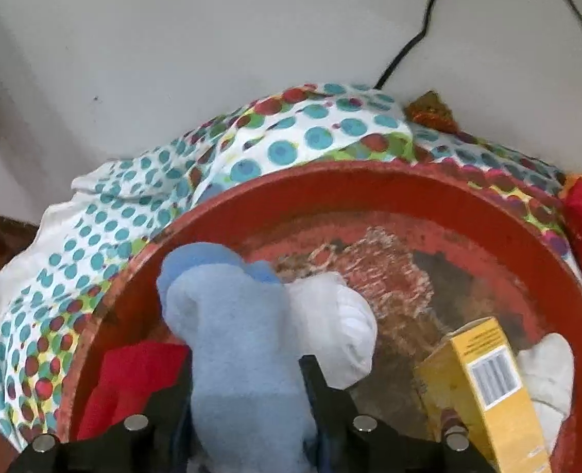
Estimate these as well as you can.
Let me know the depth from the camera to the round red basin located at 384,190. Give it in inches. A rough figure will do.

Close to 9 inches.

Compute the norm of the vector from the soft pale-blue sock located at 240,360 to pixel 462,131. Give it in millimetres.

Roughly 372 millimetres in a straight line.

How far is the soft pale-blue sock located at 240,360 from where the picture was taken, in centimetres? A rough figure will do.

Around 9 centimetres.

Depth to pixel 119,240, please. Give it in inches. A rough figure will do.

About 16 inches.

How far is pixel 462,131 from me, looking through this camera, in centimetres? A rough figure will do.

Approximately 33 centimetres.

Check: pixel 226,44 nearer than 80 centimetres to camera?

Yes

